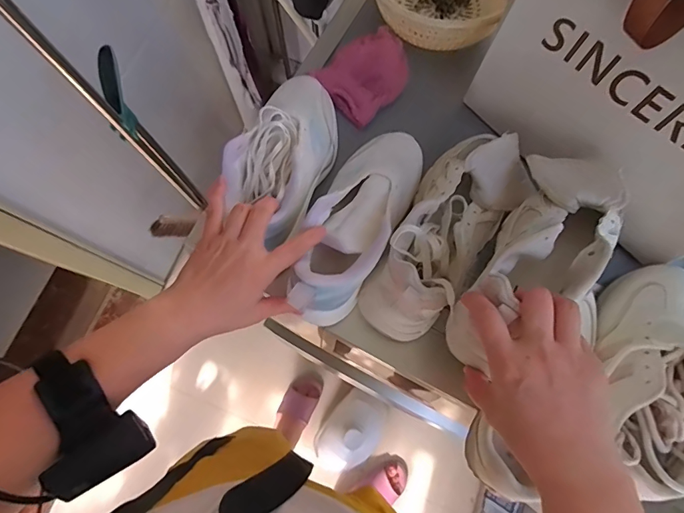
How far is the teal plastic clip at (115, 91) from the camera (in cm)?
63.3
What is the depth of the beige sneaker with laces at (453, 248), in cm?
46.7
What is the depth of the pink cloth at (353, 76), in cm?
57.0
